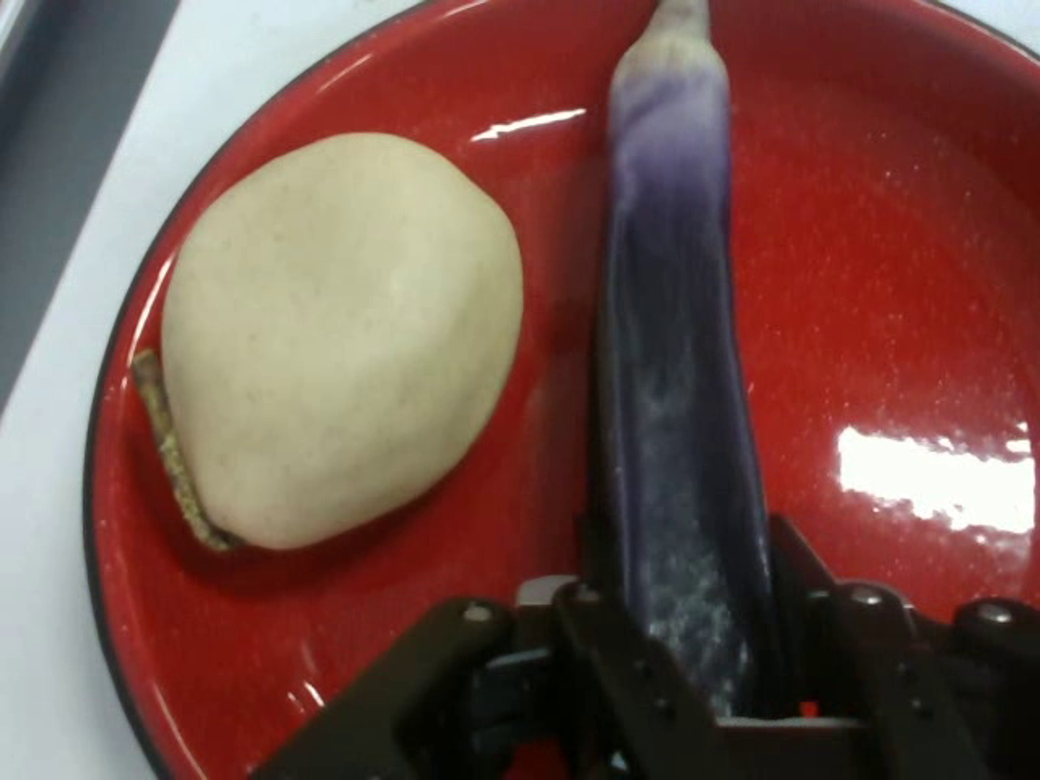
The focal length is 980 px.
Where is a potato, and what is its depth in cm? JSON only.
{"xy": [333, 335], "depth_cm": 18.3}
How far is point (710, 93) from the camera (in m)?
0.229
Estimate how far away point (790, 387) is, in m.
0.235
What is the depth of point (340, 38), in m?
0.293
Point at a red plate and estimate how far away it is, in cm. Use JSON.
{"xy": [909, 291], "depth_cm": 24.0}
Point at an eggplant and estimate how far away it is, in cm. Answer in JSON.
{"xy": [676, 392], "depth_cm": 18.8}
